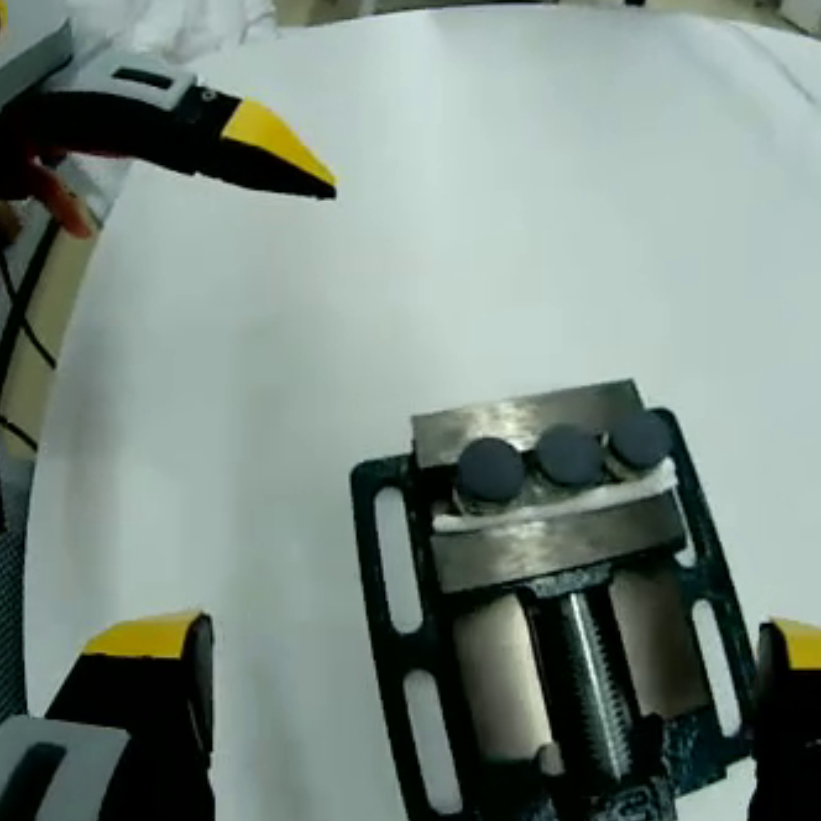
Not the pixel distance, the real one: how far is the black vise at x=505, y=728 from the dark rubber stopper at x=490, y=471? Answer in m. Answer in JSON.
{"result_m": 0.082}
Give me the width of the dark rubber stopper at x=490, y=471, please. Answer in m. Answer in JSON.
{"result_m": 0.019}
Compute the depth of the dark rubber stopper at x=490, y=471 in camera coordinates. Answer in m. Answer in JSON.
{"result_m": 0.139}
